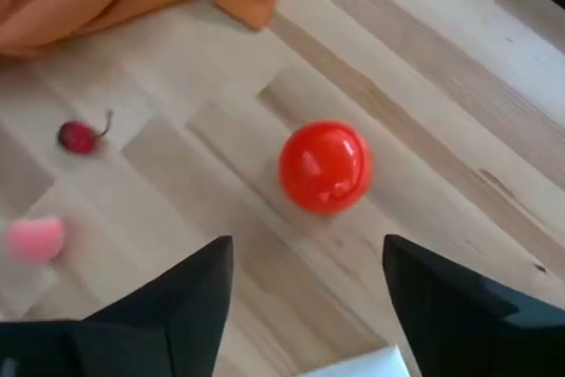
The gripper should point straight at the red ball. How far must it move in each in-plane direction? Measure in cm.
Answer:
right by 1.5 cm and up by 0.2 cm
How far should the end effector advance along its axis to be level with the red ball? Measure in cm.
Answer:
about 8.6 cm
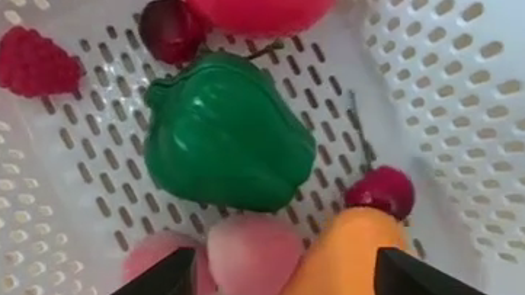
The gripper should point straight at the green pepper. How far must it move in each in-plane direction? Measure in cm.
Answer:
left by 1.7 cm and up by 2.3 cm
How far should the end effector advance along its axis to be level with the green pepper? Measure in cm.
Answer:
about 3.8 cm
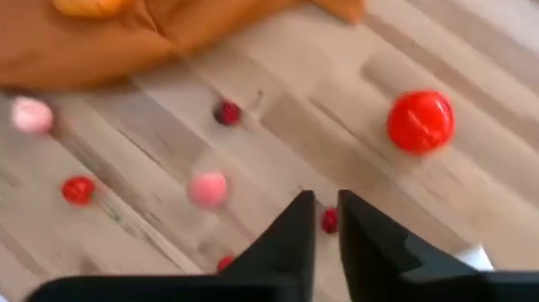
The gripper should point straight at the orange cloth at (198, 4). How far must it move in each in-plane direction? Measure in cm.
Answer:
left by 9.9 cm and up by 6.9 cm
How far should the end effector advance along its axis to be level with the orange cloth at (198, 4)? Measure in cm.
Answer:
about 23.3 cm
